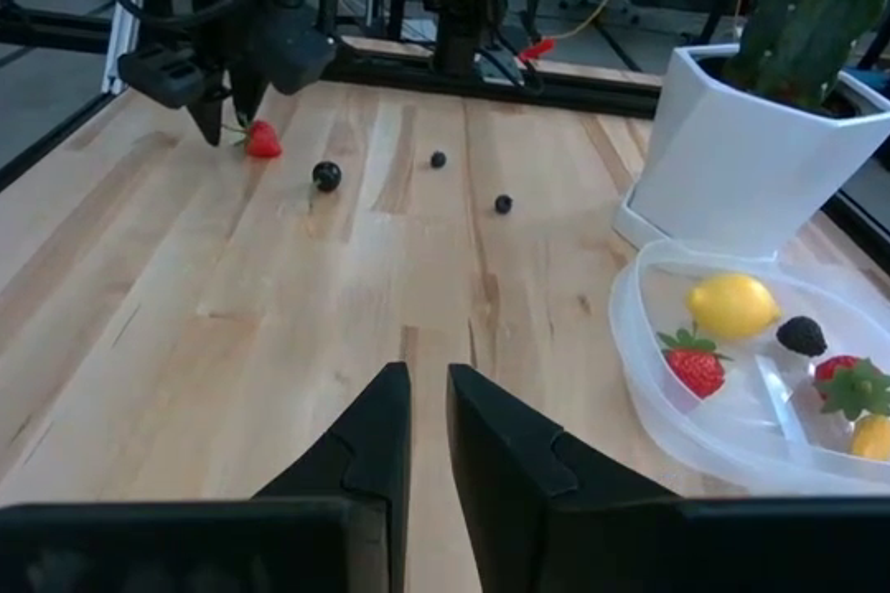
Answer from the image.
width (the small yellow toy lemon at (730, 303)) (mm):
47
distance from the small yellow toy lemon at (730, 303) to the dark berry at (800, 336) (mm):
53
